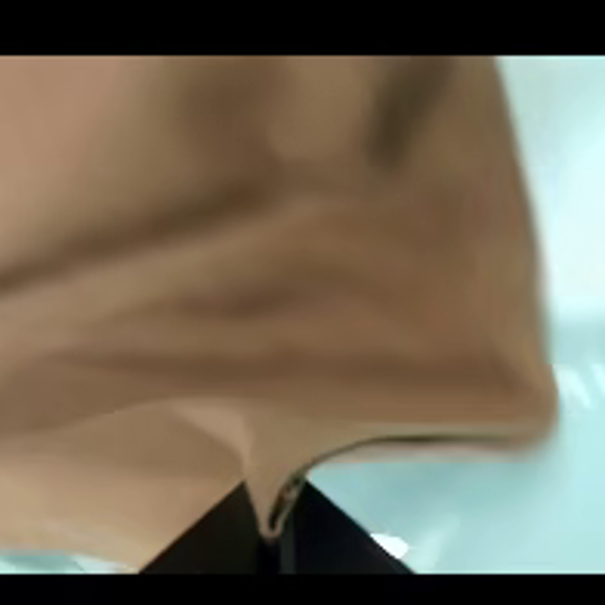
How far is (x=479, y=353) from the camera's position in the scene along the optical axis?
0.23 metres

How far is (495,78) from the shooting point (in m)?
0.20

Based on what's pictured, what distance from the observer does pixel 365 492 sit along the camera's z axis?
10.51 inches

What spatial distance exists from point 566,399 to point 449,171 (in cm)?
7.6

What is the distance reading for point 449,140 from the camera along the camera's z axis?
0.21 meters

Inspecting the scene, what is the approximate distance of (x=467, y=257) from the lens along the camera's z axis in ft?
0.72

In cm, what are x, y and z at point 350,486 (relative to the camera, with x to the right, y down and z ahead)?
(1.9, 7.1, 27.0)

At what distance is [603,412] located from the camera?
0.21 metres

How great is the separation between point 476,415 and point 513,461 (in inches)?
0.74

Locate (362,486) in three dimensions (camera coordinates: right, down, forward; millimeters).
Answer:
(23, 70, 267)

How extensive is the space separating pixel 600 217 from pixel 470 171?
0.125ft

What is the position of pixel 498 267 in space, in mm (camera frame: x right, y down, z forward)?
(58, -10, 216)

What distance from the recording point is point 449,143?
8.34 inches

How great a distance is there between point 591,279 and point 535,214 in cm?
2.3

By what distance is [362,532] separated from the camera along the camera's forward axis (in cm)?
14.9

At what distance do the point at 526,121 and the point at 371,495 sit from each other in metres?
0.14

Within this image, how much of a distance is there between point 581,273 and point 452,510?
97 mm

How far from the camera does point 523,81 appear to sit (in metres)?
0.20
